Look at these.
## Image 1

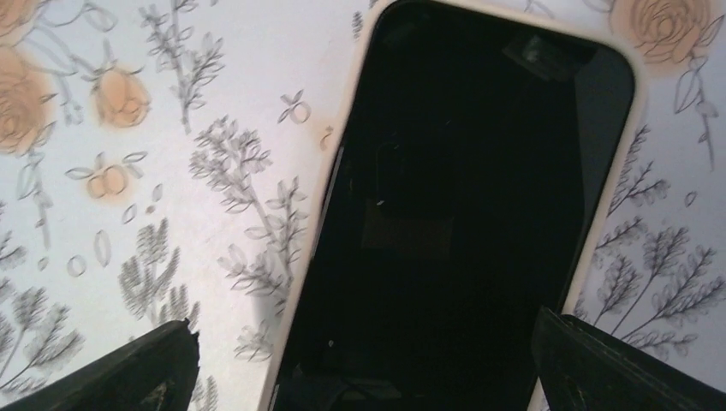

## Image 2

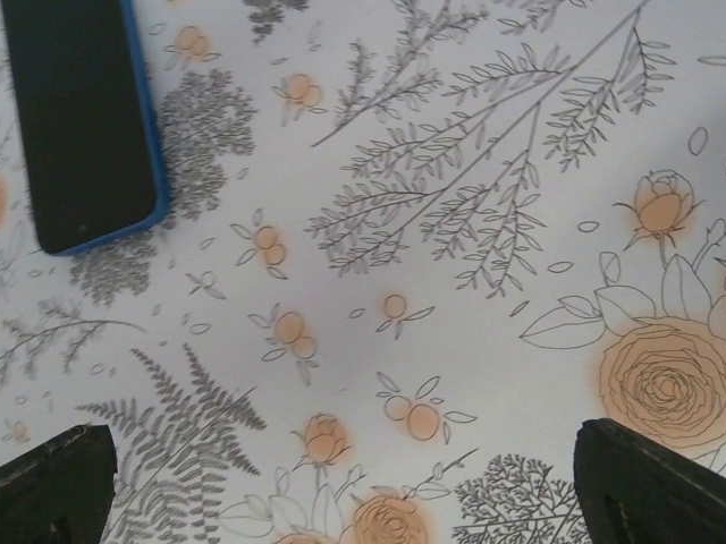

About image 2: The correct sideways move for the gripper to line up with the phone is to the left.
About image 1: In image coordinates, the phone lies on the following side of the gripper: right.
